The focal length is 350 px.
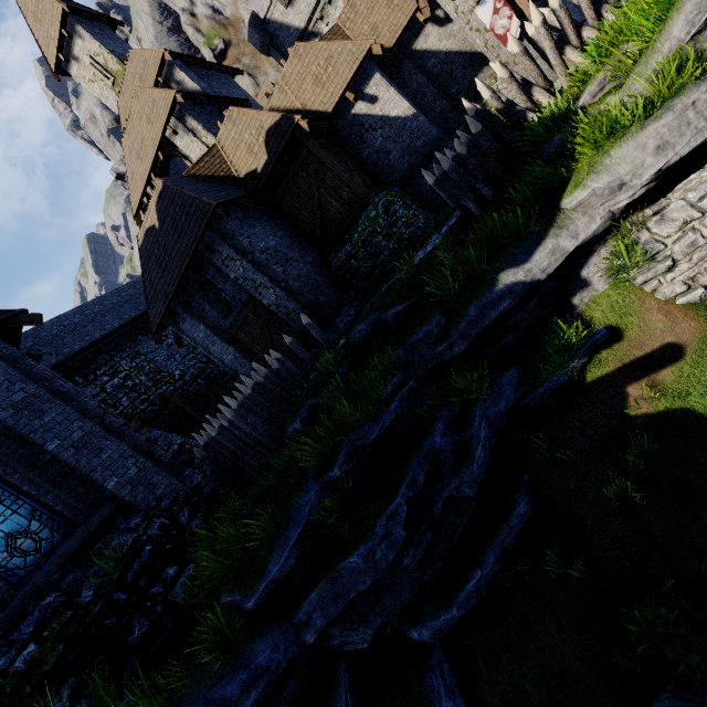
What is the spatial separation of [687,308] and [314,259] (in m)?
11.5

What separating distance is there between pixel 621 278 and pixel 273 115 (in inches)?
488

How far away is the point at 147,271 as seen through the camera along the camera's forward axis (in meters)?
14.9

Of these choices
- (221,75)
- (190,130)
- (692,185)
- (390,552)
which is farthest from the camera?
(221,75)

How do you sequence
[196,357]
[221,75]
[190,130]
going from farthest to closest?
[196,357]
[221,75]
[190,130]

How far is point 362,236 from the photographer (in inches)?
532

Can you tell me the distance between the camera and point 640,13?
678cm

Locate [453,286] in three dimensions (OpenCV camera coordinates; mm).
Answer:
(2369, -1583, 8375)

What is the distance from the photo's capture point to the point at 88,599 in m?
6.59

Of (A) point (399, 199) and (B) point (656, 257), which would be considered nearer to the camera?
(B) point (656, 257)

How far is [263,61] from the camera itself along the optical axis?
61531 mm

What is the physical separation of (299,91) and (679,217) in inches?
587

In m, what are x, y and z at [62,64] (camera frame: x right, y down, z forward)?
(-18.37, -18.23, 22.31)

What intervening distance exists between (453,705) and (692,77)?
38.3 feet

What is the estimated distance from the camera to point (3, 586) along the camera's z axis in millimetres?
6395

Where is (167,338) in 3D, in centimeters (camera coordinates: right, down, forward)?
(-1381, -111, 2623)

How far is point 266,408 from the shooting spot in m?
9.95

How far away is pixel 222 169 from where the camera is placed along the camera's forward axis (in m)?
14.7

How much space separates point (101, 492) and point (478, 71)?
66.5 ft

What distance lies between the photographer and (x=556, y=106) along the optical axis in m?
8.05

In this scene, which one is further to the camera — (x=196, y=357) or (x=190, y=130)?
(x=196, y=357)

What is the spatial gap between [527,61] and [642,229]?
15.8ft

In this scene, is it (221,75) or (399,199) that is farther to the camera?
(221,75)
